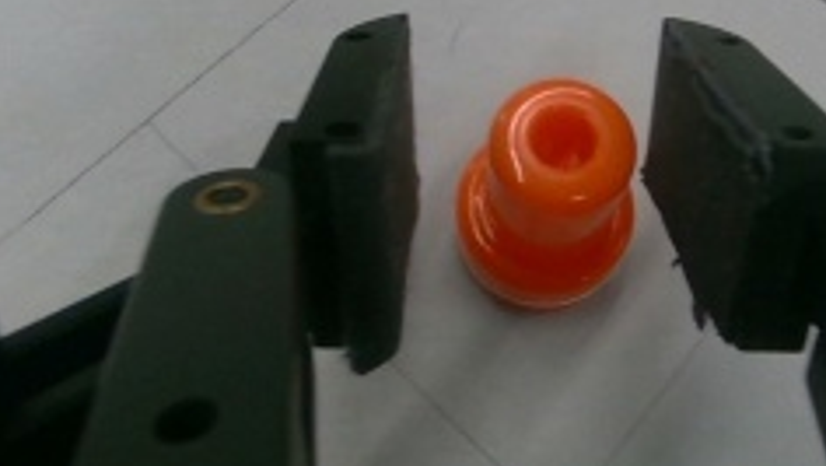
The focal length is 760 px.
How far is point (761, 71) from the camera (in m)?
0.09
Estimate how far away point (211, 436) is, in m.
0.05
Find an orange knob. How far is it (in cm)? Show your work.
Location: (540, 187)
Opposite edges: (460, 194), (628, 194)
Span in pixels = 628 − 460 = 168 px
Physical span ≈ 2.2 cm
Distance from the camera = focal length × physical span ÷ span in pixels = 760 × 2.2 ÷ 168 = 10.0 cm
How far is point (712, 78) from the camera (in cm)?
8.7
